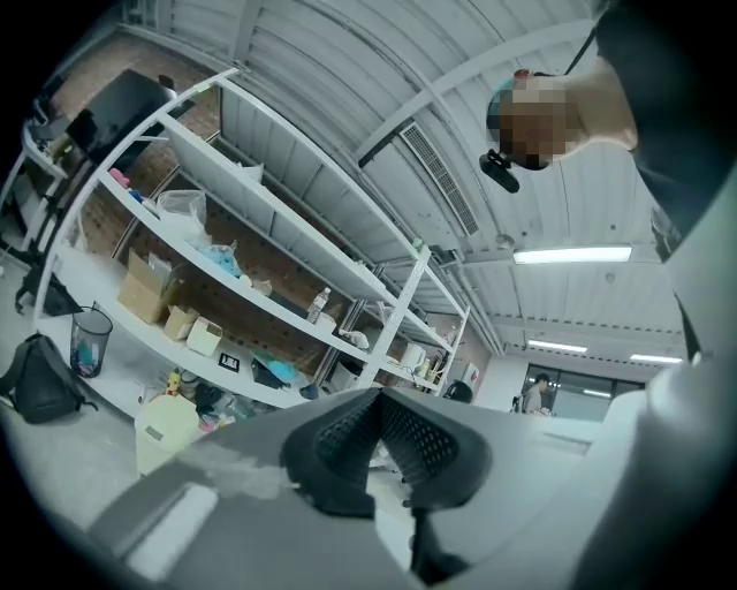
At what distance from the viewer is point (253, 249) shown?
115.6 centimetres

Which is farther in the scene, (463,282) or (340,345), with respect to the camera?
(463,282)

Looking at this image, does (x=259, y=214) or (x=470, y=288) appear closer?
(x=259, y=214)

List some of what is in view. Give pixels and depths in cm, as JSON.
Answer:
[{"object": "shelves", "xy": [260, 301], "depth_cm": 69.4}]

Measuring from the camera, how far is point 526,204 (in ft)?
4.219

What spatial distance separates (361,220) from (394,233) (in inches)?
11.60

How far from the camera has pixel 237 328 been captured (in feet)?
3.630

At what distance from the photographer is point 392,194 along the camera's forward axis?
1.651m

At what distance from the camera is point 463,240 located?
84.11 inches

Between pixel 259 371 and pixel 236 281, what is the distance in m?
0.466

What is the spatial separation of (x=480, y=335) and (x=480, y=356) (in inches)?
26.75

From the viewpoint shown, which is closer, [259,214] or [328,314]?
[259,214]

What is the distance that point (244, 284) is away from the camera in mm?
654

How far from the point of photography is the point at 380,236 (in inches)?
51.59

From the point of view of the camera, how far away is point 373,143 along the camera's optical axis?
132.6cm

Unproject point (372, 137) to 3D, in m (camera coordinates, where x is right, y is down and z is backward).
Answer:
(-0.015, -1.493, -1.274)

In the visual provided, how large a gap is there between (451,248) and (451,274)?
1.664 feet

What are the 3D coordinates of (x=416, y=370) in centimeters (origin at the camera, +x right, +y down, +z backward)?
(39.3, 67.3, -153.6)
